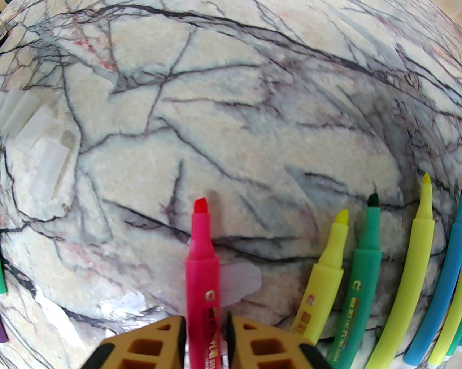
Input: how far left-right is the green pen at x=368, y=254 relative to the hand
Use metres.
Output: right 0.068 m
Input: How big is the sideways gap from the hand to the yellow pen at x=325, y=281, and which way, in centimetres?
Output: right 4.7 cm
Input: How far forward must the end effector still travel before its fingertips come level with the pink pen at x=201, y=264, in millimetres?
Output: 12 mm
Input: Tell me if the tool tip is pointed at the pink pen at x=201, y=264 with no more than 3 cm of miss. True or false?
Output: true
